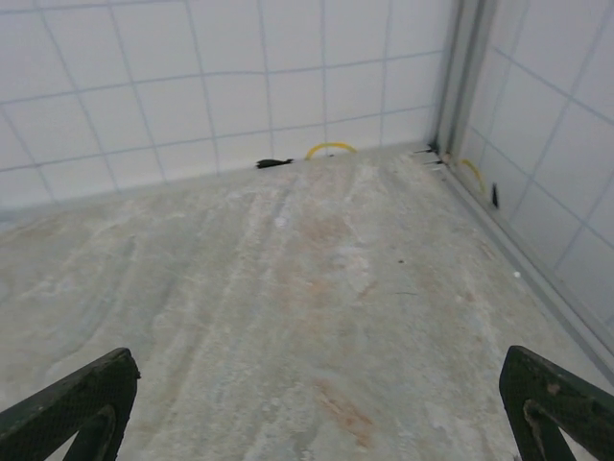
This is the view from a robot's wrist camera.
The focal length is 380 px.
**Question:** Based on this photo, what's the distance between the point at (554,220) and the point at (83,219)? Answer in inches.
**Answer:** 20.1 inches.

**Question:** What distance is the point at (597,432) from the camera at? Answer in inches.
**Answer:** 2.5 inches.

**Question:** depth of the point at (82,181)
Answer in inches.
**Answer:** 18.5 inches.

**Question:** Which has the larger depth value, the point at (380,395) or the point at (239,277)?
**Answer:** The point at (239,277).

